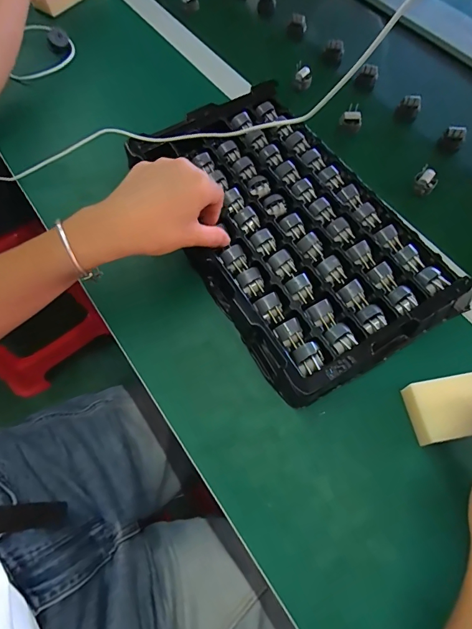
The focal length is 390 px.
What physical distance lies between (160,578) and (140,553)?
35mm

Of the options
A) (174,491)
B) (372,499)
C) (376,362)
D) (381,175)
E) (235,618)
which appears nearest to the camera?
(372,499)

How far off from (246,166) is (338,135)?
15.5 centimetres

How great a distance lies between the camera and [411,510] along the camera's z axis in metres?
0.309

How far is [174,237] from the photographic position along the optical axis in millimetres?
323

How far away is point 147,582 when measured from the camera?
0.414 meters

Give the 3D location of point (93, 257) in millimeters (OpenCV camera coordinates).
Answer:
(-118, -47, 324)

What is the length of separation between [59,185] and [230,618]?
1.714ft

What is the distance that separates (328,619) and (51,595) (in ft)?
0.776

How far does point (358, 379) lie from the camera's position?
35.8 centimetres

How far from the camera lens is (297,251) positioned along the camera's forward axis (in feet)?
1.296

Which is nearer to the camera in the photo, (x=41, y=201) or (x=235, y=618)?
(x=235, y=618)

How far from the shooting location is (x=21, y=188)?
0.481 meters

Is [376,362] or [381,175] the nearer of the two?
[376,362]

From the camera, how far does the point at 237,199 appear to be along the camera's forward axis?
42.4 cm

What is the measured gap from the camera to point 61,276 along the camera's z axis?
33.0 cm

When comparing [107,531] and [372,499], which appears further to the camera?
[107,531]

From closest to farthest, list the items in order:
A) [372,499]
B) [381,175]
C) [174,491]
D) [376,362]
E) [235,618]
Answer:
[372,499] → [376,362] → [235,618] → [381,175] → [174,491]

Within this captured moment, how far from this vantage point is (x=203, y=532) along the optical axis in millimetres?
461

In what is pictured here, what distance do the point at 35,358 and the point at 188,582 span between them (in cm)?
76.6

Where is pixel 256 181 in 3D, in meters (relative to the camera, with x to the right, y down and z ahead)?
(0.024, -0.151, 0.435)

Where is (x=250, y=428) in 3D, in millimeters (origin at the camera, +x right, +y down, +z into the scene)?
(13, 101, 344)

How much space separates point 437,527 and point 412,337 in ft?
0.530
